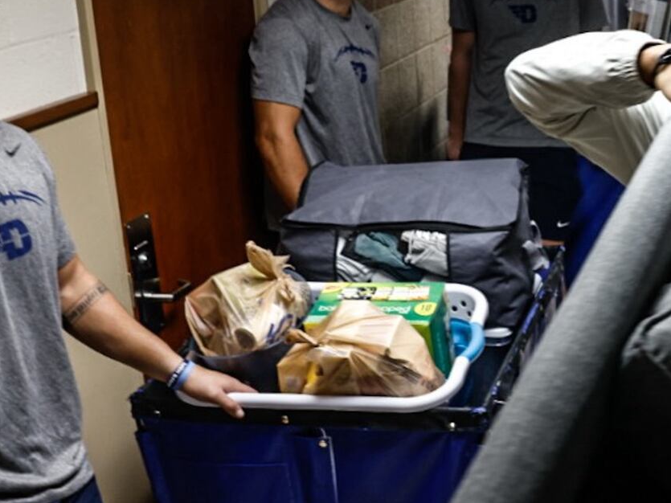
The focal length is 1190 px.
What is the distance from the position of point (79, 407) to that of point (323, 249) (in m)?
0.66

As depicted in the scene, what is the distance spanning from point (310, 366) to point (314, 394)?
2.1 inches

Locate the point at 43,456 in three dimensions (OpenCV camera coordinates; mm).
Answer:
(-482, 341, 2055)

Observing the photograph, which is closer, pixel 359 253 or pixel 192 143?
pixel 359 253

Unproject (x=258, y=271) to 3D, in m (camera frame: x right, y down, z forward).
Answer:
(-0.15, 0.04, 2.40)

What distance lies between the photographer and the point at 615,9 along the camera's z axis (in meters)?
5.04

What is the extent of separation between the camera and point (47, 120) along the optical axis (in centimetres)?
257

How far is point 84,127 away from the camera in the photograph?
2.72 m

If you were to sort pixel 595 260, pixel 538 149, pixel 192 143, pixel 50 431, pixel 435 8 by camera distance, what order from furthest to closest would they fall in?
pixel 435 8 > pixel 538 149 > pixel 192 143 > pixel 50 431 > pixel 595 260

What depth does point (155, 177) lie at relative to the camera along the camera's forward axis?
10.00ft

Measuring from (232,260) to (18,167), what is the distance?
144cm

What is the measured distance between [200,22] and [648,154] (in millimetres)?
2261

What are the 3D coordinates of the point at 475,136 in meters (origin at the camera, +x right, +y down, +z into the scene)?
(0.51, -0.42, 4.35)

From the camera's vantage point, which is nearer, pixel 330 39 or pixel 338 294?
pixel 338 294

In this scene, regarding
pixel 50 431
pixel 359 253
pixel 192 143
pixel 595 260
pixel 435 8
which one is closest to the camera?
pixel 595 260

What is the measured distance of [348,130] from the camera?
345cm

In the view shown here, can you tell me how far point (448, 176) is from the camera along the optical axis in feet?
8.69

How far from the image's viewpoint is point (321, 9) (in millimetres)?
3446

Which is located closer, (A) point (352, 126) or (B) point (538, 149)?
(A) point (352, 126)

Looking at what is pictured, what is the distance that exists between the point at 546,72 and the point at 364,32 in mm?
1896

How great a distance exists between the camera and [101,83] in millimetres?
2802

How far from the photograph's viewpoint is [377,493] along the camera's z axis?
2.27 meters

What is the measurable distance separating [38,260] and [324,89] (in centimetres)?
149
